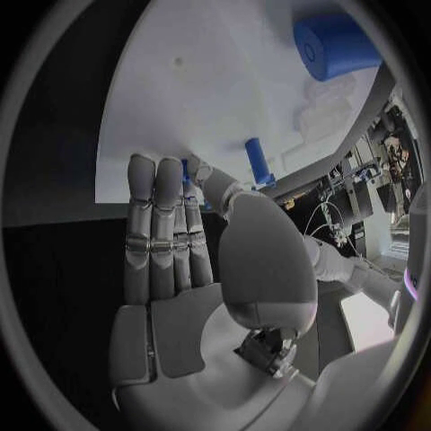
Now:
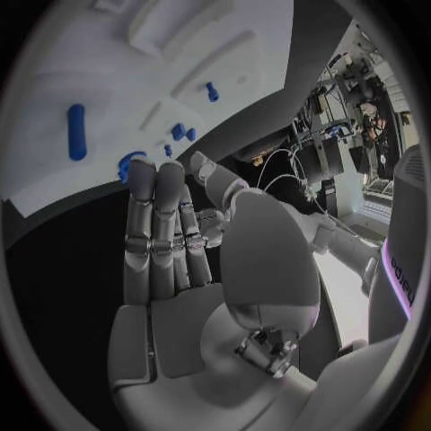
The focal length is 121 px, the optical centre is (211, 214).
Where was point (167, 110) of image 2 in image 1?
[271, 164]
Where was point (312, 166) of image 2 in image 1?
[345, 211]
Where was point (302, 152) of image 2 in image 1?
[335, 197]
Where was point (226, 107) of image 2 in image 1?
[299, 165]
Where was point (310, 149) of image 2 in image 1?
[342, 193]
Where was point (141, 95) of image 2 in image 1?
[270, 150]
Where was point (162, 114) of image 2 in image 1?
[268, 165]
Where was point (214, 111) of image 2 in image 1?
[291, 168]
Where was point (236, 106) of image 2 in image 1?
[304, 165]
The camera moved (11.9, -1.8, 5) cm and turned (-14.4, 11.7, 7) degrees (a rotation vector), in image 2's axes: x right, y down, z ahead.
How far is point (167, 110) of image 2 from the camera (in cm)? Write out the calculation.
Match in image 1: (271, 164)
Lens distortion: too large to triangulate
Depth by eye ~ 13.8 cm
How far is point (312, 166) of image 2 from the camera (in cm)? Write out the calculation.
Match in image 1: (345, 211)
Lens distortion: too large to triangulate
Depth by eye ~ 90.4 cm
